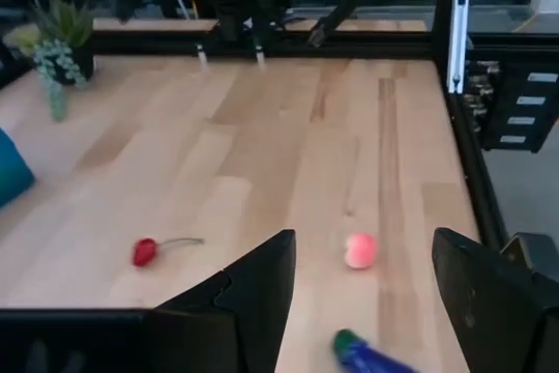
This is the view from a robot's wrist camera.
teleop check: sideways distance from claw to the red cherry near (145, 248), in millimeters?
left 177 mm
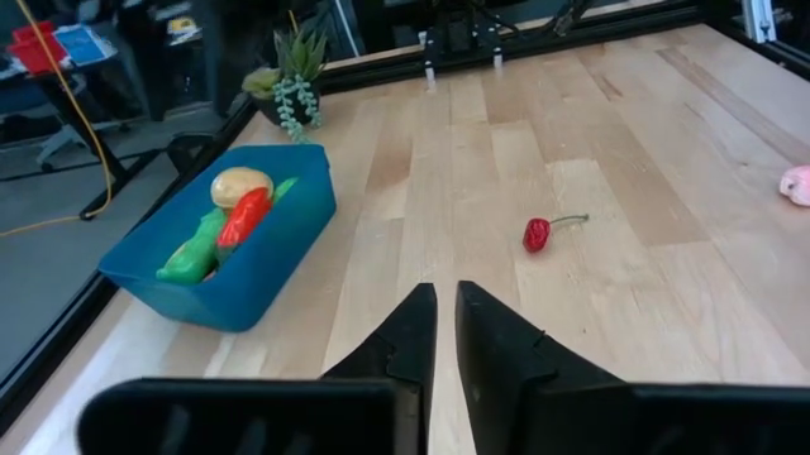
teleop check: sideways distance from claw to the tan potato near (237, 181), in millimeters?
left 167 mm
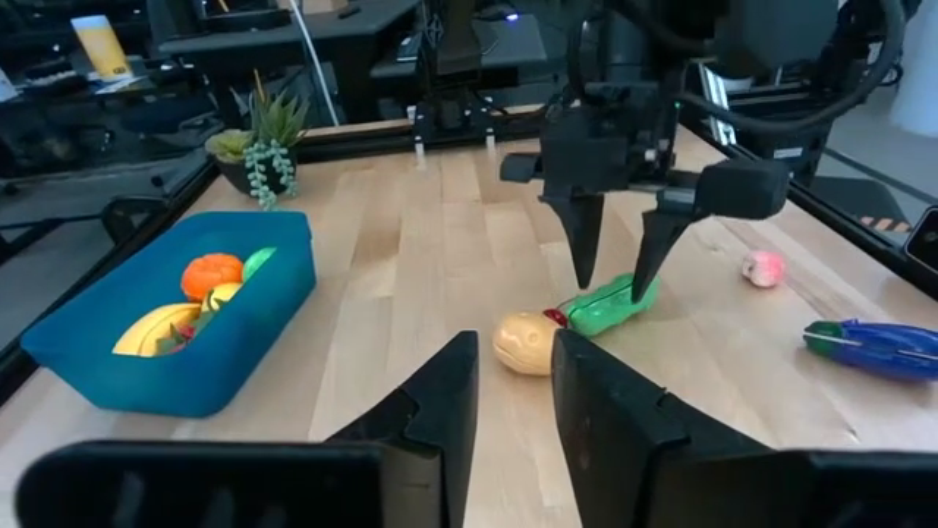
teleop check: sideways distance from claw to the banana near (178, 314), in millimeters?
left 248 mm
